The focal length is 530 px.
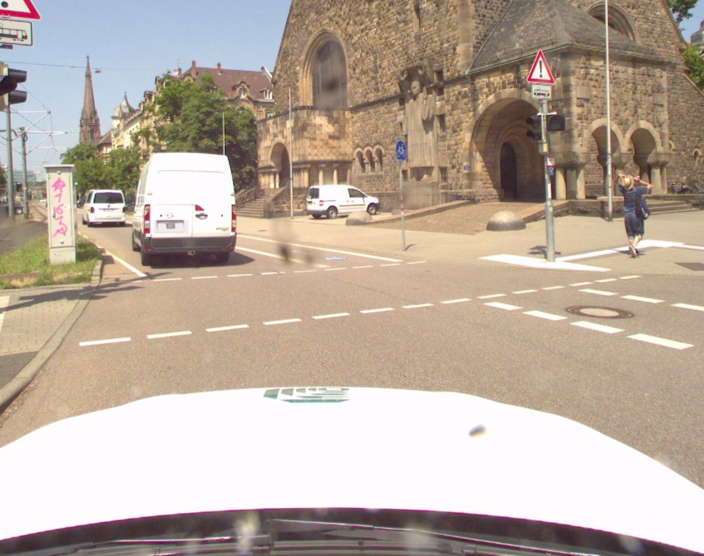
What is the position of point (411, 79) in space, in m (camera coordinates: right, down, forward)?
(3.25, -10.86, 28.29)

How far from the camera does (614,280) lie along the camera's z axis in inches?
389

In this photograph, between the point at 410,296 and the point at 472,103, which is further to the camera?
the point at 472,103

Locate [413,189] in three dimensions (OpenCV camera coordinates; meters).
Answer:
(3.26, -4.79, 28.59)

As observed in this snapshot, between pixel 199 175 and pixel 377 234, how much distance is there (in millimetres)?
9593

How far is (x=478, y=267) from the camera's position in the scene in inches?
455

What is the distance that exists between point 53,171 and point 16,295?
3.58 metres

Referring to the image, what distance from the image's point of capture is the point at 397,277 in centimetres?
1010

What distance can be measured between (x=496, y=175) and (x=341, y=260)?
16548 millimetres

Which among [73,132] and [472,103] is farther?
[73,132]

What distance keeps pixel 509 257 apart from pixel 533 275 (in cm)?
230

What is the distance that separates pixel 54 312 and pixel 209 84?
42.2 metres

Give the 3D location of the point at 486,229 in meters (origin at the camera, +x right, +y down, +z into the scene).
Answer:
(4.67, -1.77, 19.17)

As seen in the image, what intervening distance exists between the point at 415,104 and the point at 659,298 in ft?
71.3

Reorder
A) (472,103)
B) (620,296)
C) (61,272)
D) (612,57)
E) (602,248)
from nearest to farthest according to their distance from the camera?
(620,296)
(61,272)
(602,248)
(612,57)
(472,103)

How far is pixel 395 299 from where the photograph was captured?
314 inches

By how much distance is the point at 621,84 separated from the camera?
74.1ft

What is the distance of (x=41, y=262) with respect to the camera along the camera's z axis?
1046cm

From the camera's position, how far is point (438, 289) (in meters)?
8.95

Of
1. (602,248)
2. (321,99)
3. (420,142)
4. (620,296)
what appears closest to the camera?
(620,296)

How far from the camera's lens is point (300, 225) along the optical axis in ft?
83.6

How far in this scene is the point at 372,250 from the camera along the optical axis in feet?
49.2

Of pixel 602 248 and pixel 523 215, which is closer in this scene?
pixel 602 248
